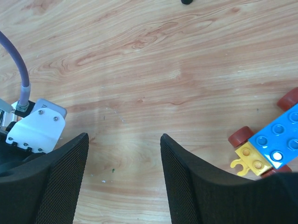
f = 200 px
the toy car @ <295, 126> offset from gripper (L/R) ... right: 0.14 m
